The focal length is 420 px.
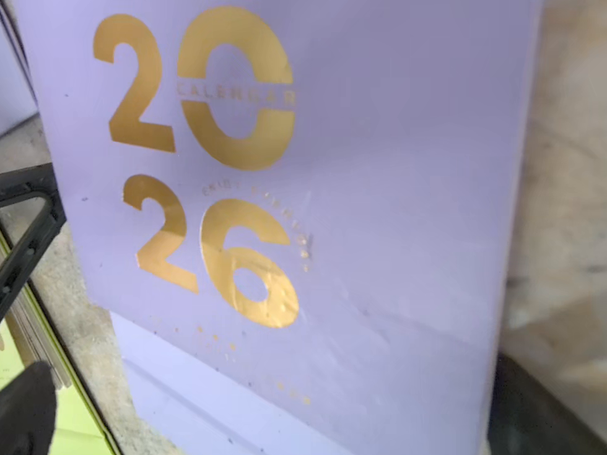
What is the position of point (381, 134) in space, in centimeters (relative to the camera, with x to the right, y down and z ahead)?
(1.4, -1.7, 7.9)

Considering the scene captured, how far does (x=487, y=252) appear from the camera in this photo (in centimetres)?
8.1

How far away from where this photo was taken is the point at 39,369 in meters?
0.089

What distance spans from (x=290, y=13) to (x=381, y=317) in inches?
2.53

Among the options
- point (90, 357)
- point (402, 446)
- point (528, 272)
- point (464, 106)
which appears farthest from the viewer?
point (90, 357)

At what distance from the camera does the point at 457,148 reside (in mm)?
74

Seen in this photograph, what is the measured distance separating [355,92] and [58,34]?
10.2 cm

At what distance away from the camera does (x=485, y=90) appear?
2.69 inches

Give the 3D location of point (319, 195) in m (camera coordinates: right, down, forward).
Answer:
(0.003, -0.007, 0.092)

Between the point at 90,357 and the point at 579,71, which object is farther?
the point at 90,357

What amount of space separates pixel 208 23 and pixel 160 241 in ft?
0.233

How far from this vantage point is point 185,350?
0.157 m

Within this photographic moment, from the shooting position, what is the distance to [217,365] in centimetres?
15.0

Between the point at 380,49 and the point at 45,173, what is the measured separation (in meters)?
0.145

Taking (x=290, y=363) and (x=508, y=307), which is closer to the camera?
(x=508, y=307)

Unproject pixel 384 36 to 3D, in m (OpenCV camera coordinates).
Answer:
(0.014, -0.031, 0.071)

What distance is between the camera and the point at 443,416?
107 millimetres

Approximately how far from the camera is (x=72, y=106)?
0.423ft

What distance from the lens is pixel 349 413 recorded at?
0.124 m

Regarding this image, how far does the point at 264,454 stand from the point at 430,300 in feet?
0.342

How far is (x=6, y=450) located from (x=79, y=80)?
9.4cm

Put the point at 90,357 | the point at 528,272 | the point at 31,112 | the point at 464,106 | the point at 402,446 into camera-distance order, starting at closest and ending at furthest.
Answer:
the point at 464,106 → the point at 528,272 → the point at 402,446 → the point at 31,112 → the point at 90,357

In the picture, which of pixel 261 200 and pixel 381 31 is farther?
pixel 261 200
